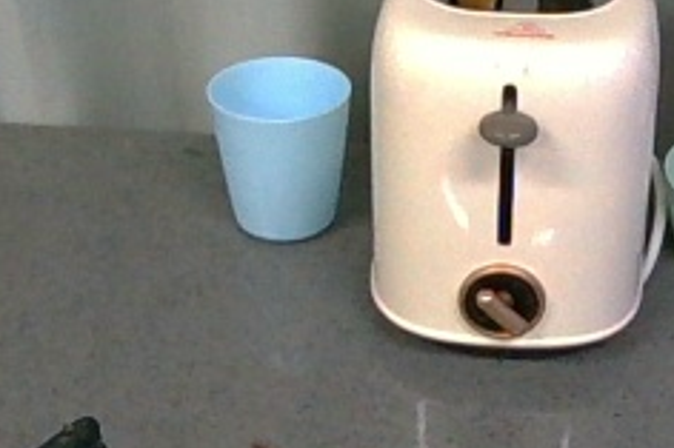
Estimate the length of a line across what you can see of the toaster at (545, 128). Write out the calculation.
Physical span ~ 12.3 cm
Edges: (372, 128), (652, 128)
Span in pixels = 652 - 372 = 280 px
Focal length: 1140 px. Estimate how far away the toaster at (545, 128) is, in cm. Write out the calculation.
Distance from the camera = focal length * physical span / span in pixels = 1140 * 12.3 / 280 = 50.1 cm
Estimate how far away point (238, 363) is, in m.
0.552
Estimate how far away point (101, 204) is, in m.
0.674
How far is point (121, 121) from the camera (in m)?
0.771
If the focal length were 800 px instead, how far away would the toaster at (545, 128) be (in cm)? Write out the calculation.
Distance from the camera = focal length * physical span / span in pixels = 800 * 12.3 / 280 = 35.1 cm
